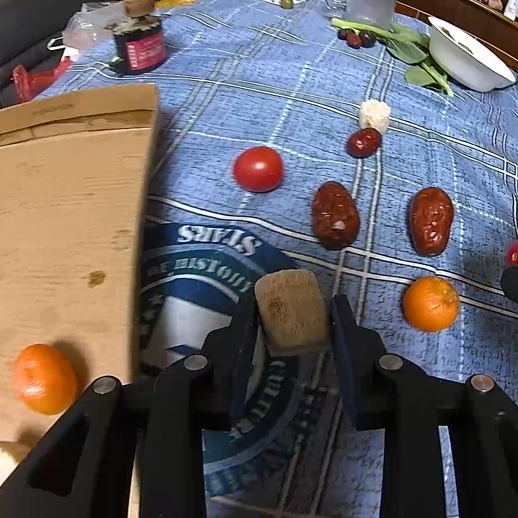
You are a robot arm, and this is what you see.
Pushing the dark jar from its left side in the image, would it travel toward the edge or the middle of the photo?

The middle

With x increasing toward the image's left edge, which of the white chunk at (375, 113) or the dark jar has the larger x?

The dark jar

